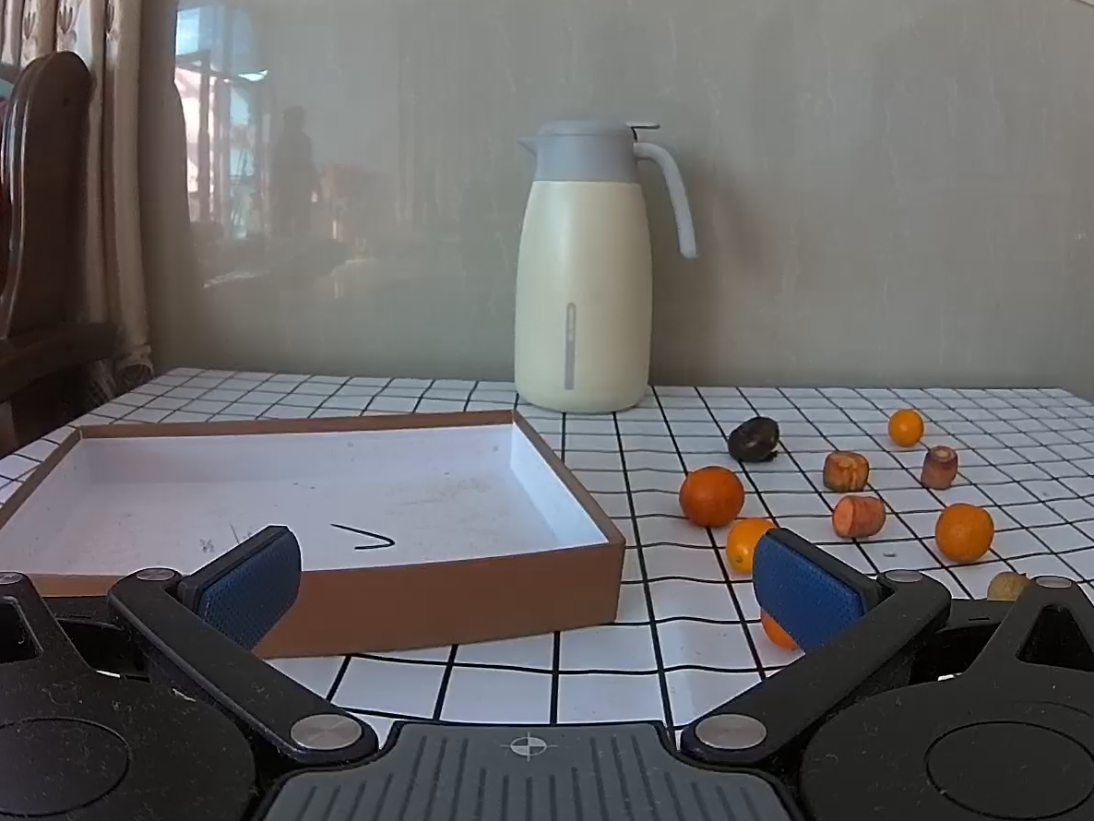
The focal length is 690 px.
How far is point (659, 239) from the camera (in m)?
0.739
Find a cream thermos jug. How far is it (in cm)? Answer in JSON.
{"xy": [583, 293], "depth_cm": 61.6}
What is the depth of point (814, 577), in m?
0.109
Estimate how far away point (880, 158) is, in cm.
70.4
